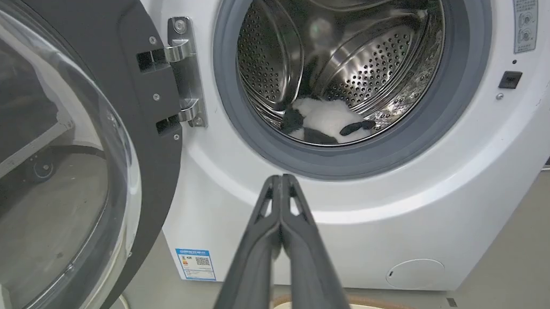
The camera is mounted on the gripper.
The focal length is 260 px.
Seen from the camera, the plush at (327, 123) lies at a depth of 569 mm.
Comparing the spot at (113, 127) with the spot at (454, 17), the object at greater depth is the spot at (454, 17).
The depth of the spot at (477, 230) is 449 mm.
